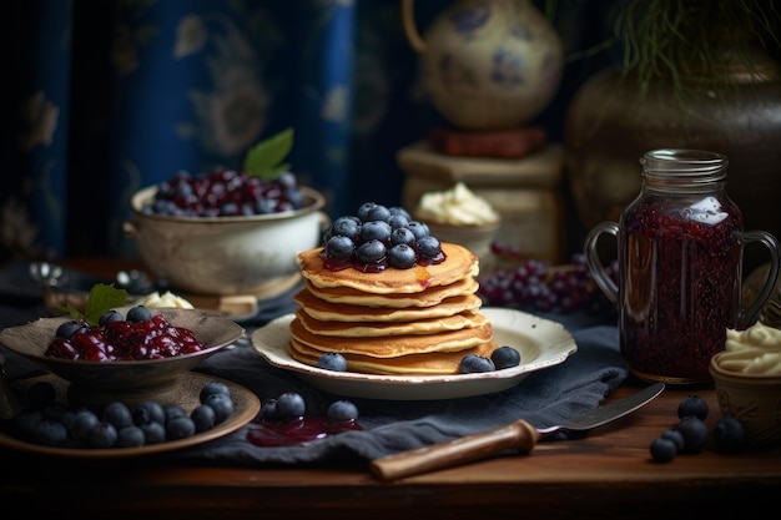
camera to the white ceramic bowl at (x=227, y=248) distance pls
Answer in inches. Roughly is fine. 54
Roughly how long would you say the white ceramic plate is? Answer in inches. Roughly is fine. 8
What's the biggest dimension of the pancake at (x=399, y=362)? Answer in inches. Roughly is fine. 5
